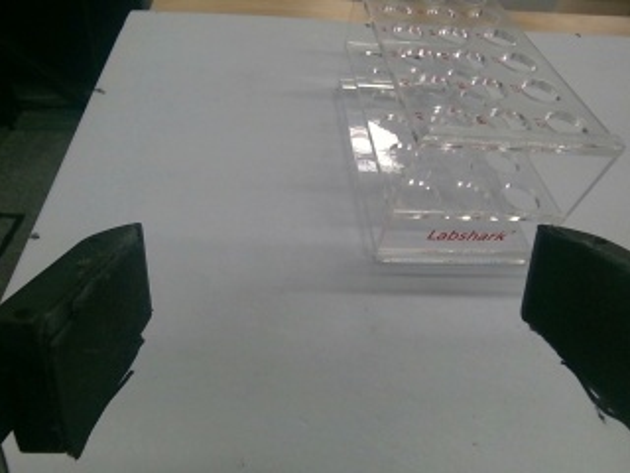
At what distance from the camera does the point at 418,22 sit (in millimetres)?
223

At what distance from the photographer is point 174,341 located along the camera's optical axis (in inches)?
6.46

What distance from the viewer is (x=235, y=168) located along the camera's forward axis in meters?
0.234

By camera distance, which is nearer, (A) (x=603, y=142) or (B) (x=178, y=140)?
(A) (x=603, y=142)

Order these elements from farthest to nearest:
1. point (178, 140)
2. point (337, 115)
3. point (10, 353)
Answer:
point (337, 115) > point (178, 140) > point (10, 353)

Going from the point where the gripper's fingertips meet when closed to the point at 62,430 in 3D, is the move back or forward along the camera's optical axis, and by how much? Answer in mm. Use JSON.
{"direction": "back", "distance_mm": 51}

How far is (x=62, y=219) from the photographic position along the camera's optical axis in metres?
0.196

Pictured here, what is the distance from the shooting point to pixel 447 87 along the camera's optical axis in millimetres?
181

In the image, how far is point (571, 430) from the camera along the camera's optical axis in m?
0.164

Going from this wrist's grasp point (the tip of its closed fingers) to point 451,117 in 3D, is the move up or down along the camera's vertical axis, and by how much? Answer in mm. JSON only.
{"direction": "up", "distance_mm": 52}

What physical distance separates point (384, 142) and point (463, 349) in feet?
0.433

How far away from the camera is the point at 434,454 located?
0.497ft

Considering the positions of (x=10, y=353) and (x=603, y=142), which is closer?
(x=10, y=353)

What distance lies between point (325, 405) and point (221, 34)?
0.972 feet

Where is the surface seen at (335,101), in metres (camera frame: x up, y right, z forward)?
(0.092, 0.014, 0.290)

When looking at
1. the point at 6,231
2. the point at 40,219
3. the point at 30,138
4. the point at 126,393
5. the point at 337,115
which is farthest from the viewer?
the point at 30,138

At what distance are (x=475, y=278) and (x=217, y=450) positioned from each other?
0.445 ft

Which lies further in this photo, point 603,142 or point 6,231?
point 6,231

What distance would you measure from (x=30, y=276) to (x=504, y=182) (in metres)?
0.202

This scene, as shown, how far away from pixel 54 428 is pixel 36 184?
128.3 cm

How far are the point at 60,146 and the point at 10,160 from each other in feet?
0.441

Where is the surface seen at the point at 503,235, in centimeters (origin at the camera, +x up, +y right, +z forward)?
(0.0, 8.5, 19.8)

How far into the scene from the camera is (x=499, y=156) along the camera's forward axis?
16.6cm

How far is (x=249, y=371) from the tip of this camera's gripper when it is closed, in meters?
0.072

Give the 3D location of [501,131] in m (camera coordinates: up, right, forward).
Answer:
(0.039, 0.068, 0.161)

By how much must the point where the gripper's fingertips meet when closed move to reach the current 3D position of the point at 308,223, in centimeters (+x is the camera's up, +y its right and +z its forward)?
(1.3, -0.8, 10.1)

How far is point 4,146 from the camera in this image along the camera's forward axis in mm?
1187
